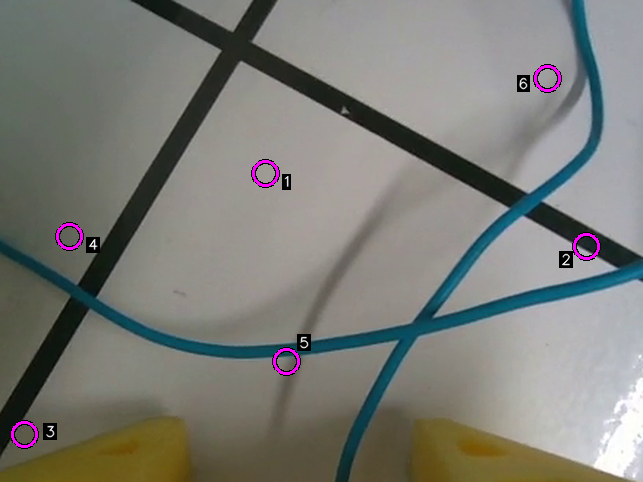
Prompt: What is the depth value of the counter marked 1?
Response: 4.0in or so.

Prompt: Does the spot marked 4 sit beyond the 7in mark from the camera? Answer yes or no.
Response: No.

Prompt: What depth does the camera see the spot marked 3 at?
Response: 3.7in.

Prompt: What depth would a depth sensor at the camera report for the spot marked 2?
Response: Approximately 4.0in.

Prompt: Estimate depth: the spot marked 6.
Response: Roughly 4.1in.

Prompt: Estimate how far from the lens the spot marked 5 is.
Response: 3.8in.

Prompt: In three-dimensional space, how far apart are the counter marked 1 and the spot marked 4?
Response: Looks like 1.4in.

